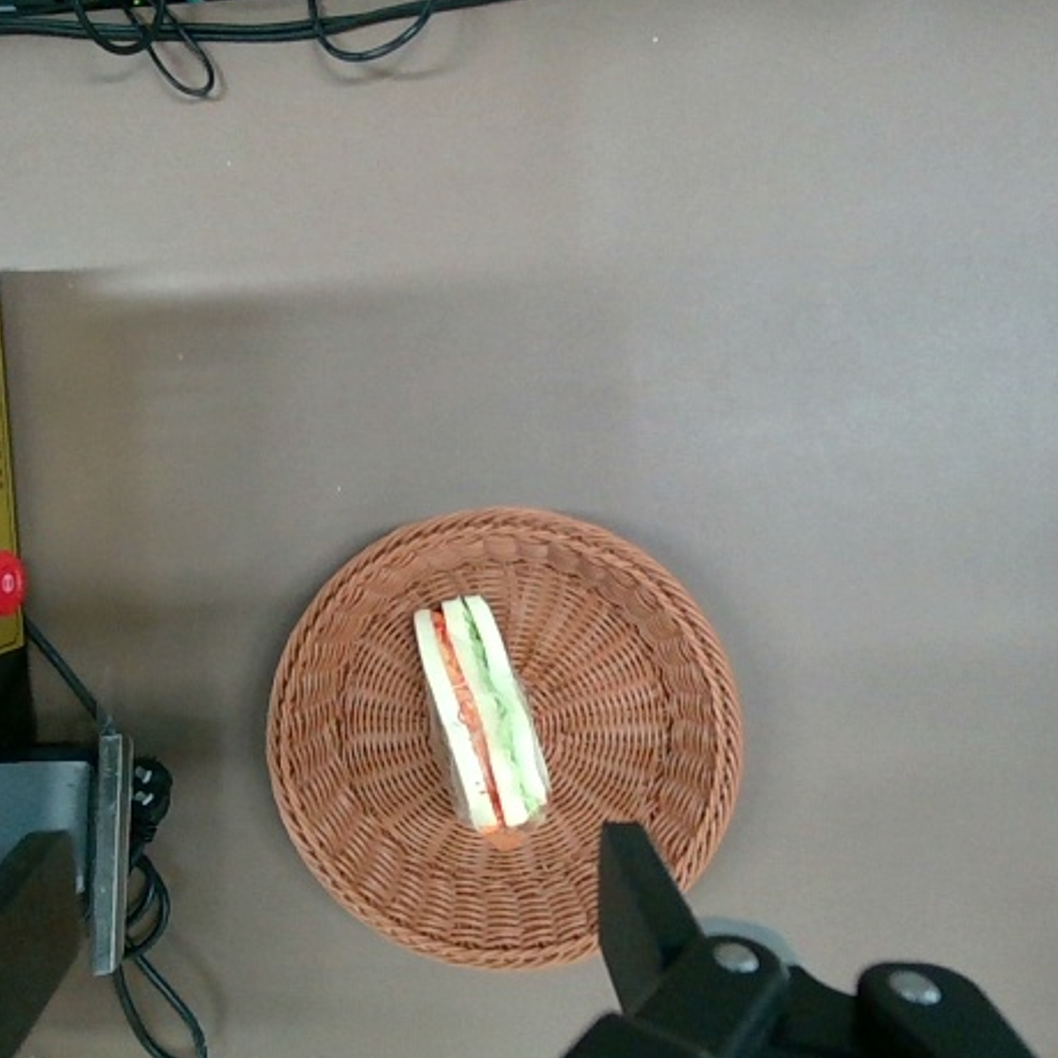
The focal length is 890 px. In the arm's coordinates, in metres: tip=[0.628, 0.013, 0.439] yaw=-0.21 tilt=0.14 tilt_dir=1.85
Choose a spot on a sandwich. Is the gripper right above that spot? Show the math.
Sandwich: at (481, 714)
Where the gripper would land: (484, 588)
Error right in the picture ≈ 0.001 m
Error up in the picture ≈ -0.065 m
Picture right, in the arm's axes = (cos(yaw), sin(yaw)) = (cos(-0.21), sin(-0.21)) = (0.978, -0.208)
Picture up, in the arm's axes = (-sin(yaw), cos(yaw)) = (0.208, 0.978)
Move = error right * picture right + error up * picture up = 0.001 * (0.978, -0.208) + (-0.065) * (0.208, 0.978) = (-0.013, -0.064) m
Goal = tip + move = (0.628, 0.013) + (-0.013, -0.064) = (0.615, -0.051) m
Distance to move = sqrt((-0.013)^2 + (-0.064)^2) = 0.065 m
Lined up (within 0.02 m)? 0.065 >= 0.02, so no
